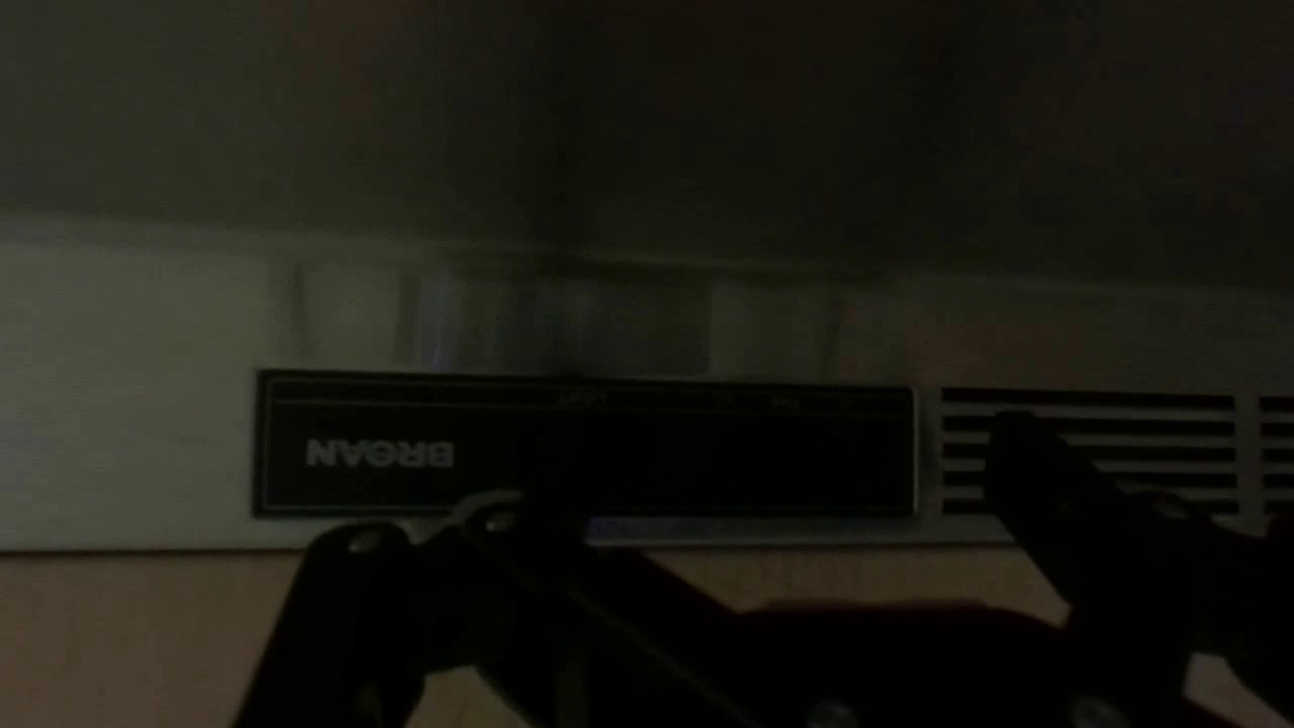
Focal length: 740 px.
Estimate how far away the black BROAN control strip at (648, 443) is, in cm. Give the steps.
True size: about 14.5 cm
Edges: (256, 443), (915, 443)
Size in the image = 915 - 256 = 659 px
Distance from the camera = focal length * true size / size in the image = 740 * 14.5 / 659 = 16.3 cm
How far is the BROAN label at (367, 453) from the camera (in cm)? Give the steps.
True size: about 3.0 cm
Edges: (305, 453), (454, 454)
Size in the image = sqrt((454 - 305)^2 + (454 - 453)^2) = 149 px
Distance from the camera = focal length * true size / size in the image = 740 * 3.0 / 149 = 14.9 cm
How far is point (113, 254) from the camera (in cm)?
14.7
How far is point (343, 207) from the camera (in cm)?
14.6
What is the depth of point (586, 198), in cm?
14.7
